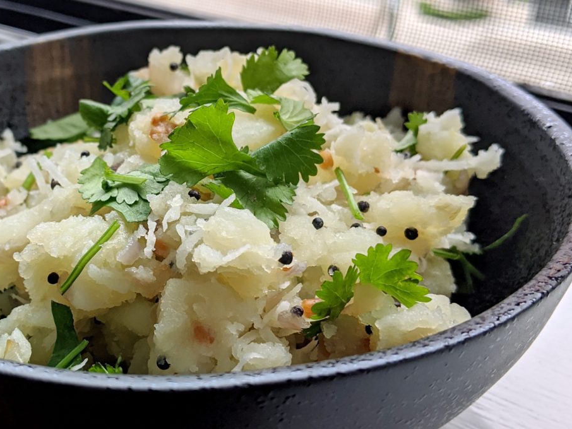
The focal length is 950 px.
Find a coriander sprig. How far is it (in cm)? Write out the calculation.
Location: (242, 165)
Endpoints: (161, 144), (314, 174)
Apparent size = √((314 - 161)² + (174 - 144)²) = 156 px
Physical size ≈ 3.2 cm
Depth = focal length × physical size / apparent size = 950 × 3.2 / 156 = 19.5 cm
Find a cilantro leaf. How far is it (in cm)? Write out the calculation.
Location: (203, 147)
Endpoints: (160, 169), (232, 132)
Apparent size = √((232 - 160)² + (169 - 132)²) = 81 px
Physical size ≈ 1.7 cm
Depth = focal length × physical size / apparent size = 950 × 1.7 / 81 = 19.9 cm
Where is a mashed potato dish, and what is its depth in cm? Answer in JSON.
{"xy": [195, 227], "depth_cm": 18.6}
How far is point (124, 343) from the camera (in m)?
0.194
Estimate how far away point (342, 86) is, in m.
0.271
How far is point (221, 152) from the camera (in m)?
0.197
